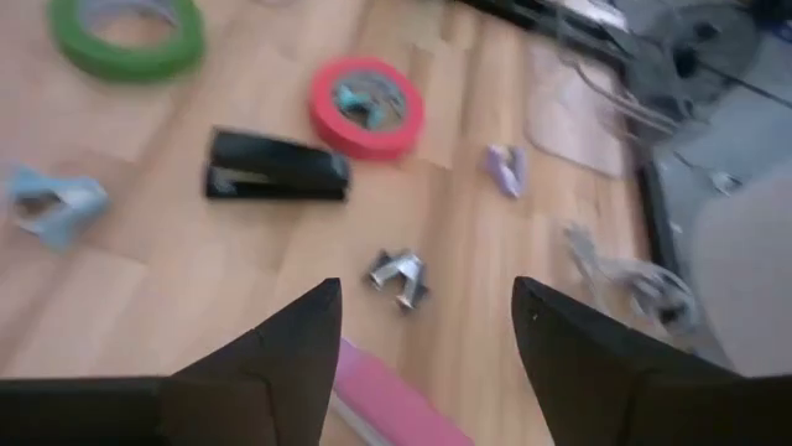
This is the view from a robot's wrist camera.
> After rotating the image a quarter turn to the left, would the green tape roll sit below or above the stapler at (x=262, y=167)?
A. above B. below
B.
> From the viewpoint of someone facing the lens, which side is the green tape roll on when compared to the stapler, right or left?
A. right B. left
A.
